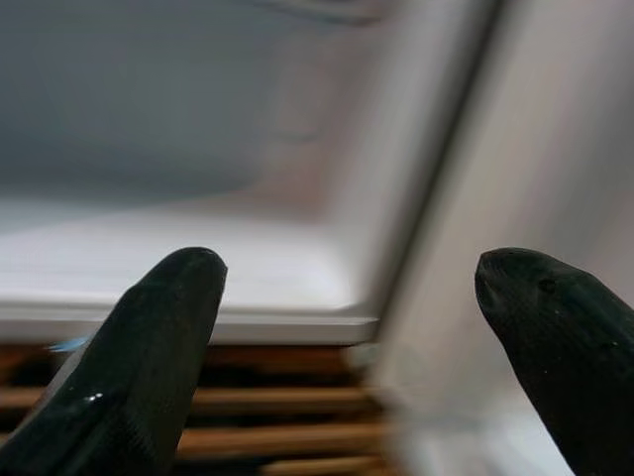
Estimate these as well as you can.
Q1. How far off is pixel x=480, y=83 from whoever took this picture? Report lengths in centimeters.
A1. Approx. 20.2 centimeters.

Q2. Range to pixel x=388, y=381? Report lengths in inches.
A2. Approx. 11.1 inches.

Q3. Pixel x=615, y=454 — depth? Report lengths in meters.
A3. Approx. 0.063 meters.

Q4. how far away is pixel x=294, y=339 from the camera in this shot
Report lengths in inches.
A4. Approx. 11.2 inches.

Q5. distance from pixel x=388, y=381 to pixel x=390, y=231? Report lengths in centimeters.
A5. Approx. 10.8 centimeters.

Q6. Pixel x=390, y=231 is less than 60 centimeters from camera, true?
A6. Yep.

